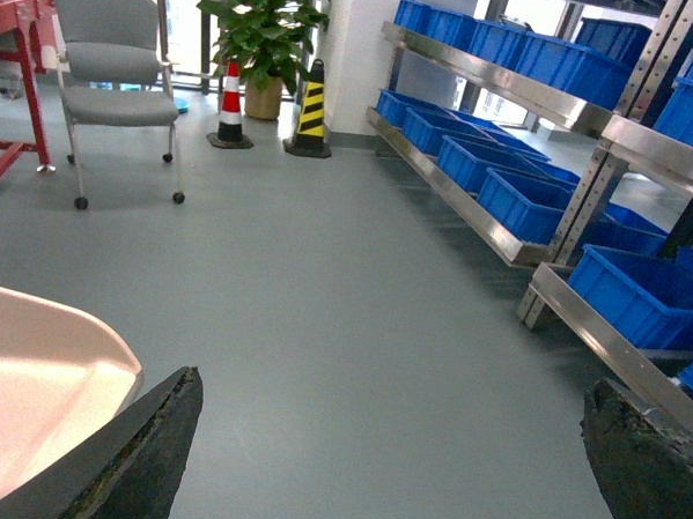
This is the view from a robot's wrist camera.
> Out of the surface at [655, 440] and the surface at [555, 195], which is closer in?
The surface at [655, 440], it seems.
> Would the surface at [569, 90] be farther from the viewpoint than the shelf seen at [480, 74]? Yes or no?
No
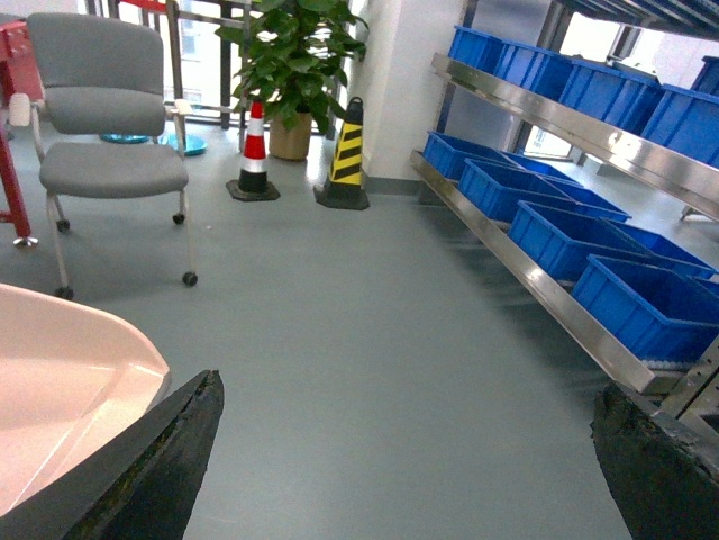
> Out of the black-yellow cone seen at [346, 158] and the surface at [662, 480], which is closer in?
The surface at [662, 480], it seems.
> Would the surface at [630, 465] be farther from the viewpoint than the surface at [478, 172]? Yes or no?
No
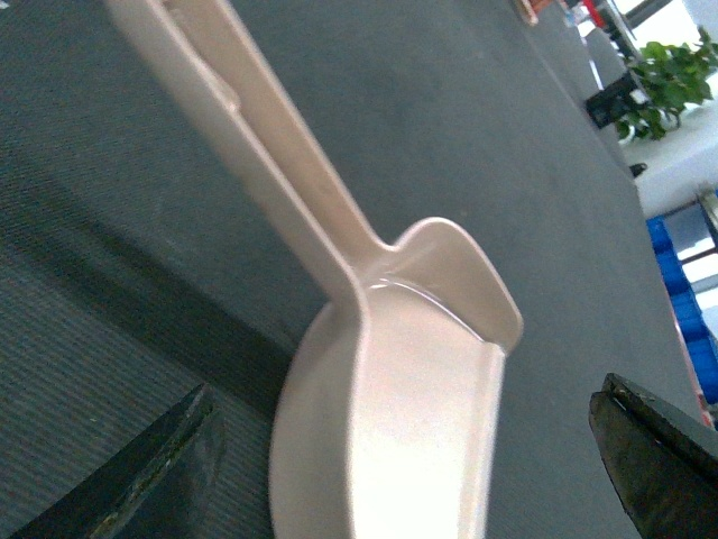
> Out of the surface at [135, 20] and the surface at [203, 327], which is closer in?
The surface at [135, 20], it seems.
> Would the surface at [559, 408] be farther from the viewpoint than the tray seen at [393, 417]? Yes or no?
Yes
